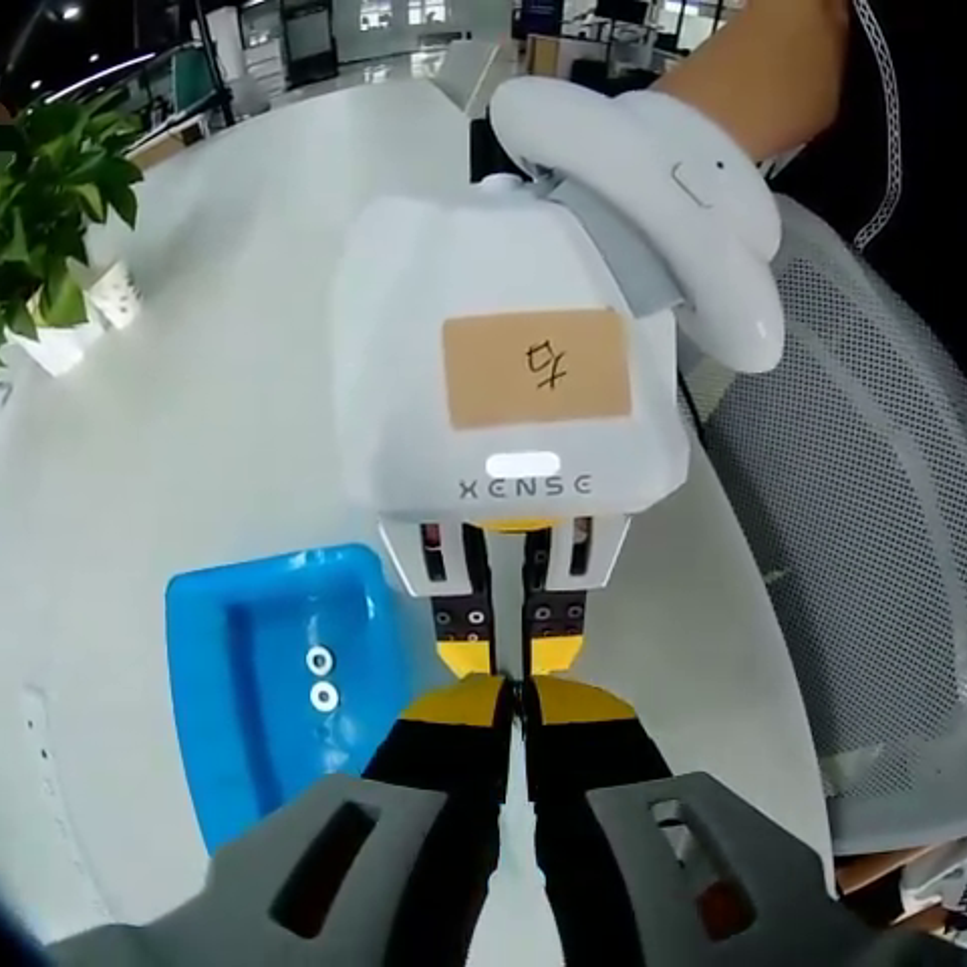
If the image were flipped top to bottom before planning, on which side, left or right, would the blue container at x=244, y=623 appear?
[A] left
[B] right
A
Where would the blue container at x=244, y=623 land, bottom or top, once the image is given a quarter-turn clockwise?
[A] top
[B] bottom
A
